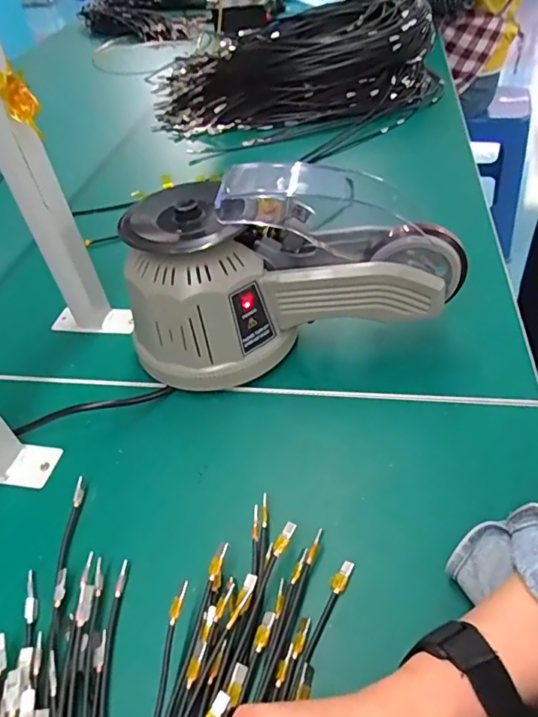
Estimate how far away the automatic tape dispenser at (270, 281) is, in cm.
45.1
